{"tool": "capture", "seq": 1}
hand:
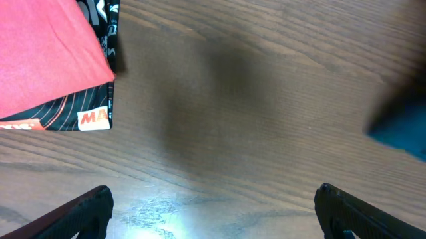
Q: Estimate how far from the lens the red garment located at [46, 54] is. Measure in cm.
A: It's roughly 18.3 centimetres from the lens.
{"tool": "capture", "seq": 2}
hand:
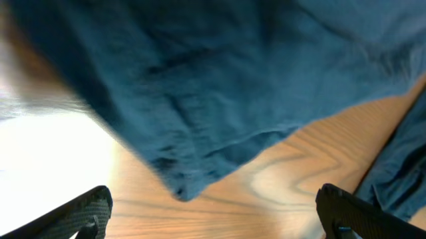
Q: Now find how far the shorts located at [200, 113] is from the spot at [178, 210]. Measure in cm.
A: Estimated: 9.7 centimetres.
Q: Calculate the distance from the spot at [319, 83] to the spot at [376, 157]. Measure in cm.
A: They're about 30.1 centimetres apart.
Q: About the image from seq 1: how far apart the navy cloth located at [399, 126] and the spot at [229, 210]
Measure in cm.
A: Around 24.7 centimetres.
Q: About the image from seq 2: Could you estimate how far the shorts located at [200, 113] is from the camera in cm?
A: I'd say 15.3 centimetres.
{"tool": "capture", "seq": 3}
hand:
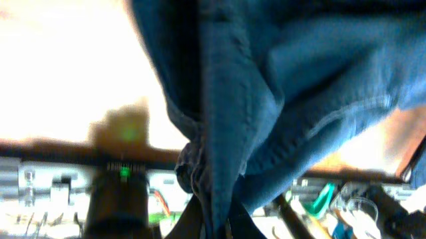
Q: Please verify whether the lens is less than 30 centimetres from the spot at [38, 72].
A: Yep.
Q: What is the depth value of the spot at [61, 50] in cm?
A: 20.0 centimetres or so.
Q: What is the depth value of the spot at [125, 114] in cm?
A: I'd estimate 24.7 centimetres.
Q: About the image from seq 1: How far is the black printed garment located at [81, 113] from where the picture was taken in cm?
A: Close to 22.9 centimetres.
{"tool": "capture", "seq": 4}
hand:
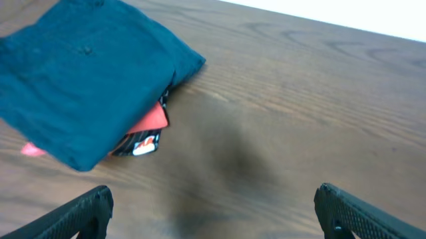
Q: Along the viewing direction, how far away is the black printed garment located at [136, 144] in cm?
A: I'd estimate 31.5 centimetres.
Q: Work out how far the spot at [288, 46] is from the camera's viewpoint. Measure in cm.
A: 49.2 centimetres.
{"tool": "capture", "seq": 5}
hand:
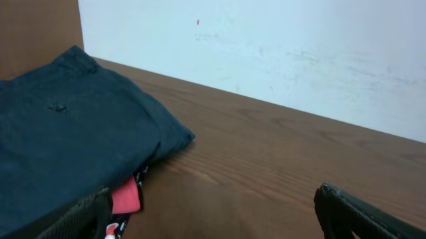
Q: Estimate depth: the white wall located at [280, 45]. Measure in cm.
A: Around 53.1 centimetres.
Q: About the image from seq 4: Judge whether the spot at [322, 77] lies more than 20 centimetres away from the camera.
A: Yep.
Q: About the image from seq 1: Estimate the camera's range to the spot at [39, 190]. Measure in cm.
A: About 22.0 centimetres.
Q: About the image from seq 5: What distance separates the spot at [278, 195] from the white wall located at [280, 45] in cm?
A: Estimated: 36.8 centimetres.
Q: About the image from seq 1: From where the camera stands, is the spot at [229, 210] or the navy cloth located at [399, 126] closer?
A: Looks like the spot at [229, 210].
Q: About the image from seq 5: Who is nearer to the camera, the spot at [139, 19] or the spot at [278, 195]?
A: Should be the spot at [278, 195].
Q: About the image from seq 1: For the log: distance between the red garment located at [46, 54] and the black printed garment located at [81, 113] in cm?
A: The distance is about 6.8 centimetres.
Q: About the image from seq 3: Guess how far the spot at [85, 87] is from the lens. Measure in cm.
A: Approximately 22.1 centimetres.
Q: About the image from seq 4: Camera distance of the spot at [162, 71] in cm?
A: Approximately 30.6 centimetres.
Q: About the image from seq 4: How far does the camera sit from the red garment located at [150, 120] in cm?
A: 31.4 centimetres.
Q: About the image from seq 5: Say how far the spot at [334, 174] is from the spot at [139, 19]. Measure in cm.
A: Close to 59.7 centimetres.
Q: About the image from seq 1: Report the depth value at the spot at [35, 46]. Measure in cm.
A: It's 18.0 centimetres away.
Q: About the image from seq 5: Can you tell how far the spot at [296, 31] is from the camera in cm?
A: Depth: 50.7 centimetres.
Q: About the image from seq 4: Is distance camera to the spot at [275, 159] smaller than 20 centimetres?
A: Nope.
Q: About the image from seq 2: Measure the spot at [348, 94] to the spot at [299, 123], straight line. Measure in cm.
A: roughly 7.5 centimetres
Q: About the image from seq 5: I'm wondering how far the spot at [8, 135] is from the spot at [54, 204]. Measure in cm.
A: The distance is about 9.0 centimetres.
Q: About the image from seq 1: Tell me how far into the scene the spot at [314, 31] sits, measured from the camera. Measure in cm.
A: The camera is 29.0 centimetres from the spot at [314, 31].
